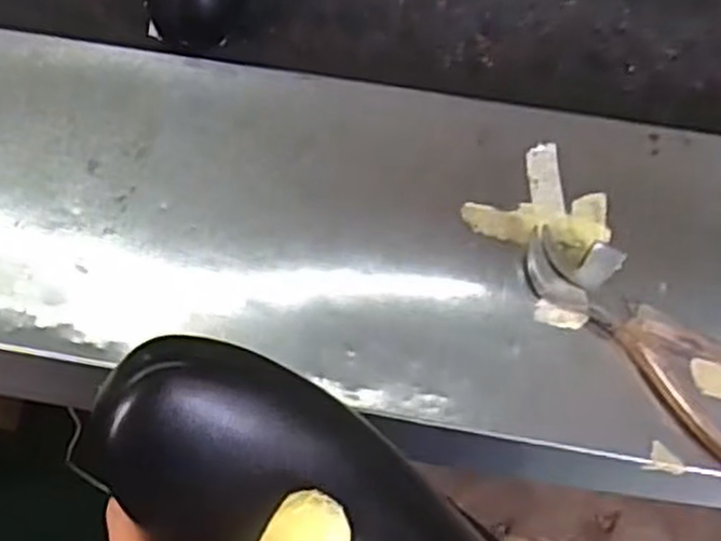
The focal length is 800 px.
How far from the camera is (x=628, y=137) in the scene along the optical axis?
0.542 metres

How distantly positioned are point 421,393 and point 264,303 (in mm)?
98

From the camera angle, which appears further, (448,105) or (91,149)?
(448,105)

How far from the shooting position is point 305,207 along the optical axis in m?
0.486

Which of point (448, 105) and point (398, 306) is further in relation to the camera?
point (448, 105)

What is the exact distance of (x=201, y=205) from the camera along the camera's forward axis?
47.5 centimetres

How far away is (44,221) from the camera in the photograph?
0.455 m

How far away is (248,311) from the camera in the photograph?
0.446 metres

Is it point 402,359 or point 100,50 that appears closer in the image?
point 402,359

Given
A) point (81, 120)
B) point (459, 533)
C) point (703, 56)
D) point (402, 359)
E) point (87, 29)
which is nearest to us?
point (459, 533)

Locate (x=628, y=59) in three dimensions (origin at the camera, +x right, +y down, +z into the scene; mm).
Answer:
(194, -156, 625)

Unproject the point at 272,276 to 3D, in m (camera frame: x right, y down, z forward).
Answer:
(-0.051, 0.004, 0.457)

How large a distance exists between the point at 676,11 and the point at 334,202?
34.1cm

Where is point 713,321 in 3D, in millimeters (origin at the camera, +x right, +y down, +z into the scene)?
(193, 28, 483)

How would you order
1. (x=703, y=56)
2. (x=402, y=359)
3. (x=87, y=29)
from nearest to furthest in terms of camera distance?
(x=402, y=359)
(x=87, y=29)
(x=703, y=56)

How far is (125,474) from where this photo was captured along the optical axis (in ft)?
0.975

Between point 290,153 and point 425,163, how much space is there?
0.281ft

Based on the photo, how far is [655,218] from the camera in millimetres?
516

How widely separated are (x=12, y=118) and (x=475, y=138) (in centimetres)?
29.8

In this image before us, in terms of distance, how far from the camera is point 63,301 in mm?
435

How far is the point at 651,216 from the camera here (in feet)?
1.694

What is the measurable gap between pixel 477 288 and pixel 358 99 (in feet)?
0.500

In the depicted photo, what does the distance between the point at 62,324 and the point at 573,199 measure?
31.4 cm
